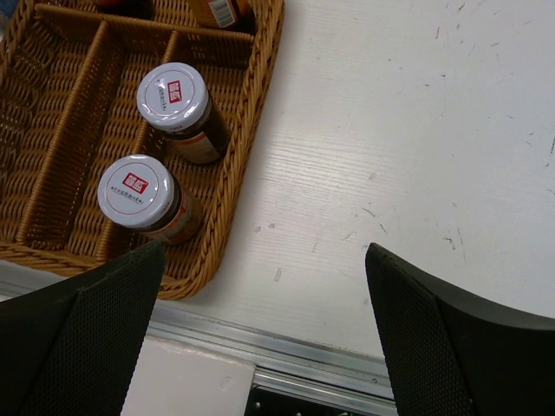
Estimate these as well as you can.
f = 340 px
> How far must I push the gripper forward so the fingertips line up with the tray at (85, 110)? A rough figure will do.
about 9 inches
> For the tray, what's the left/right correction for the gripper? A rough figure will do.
left by 8 inches
